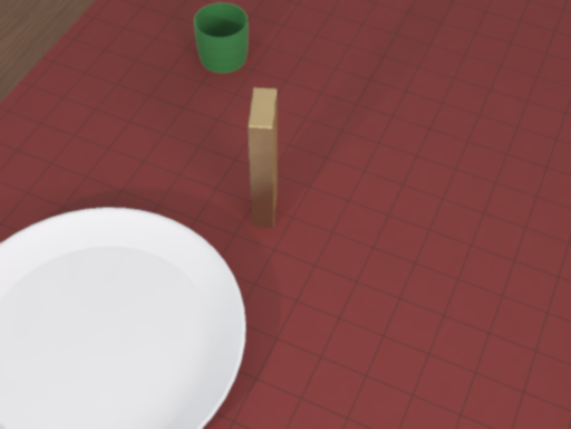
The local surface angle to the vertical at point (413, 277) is 90°.
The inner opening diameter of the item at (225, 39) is 5.9 cm.
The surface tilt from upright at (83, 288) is 90°.
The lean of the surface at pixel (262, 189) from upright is 0°.
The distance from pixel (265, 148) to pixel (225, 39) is 24.0 cm.
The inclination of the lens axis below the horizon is 53°.
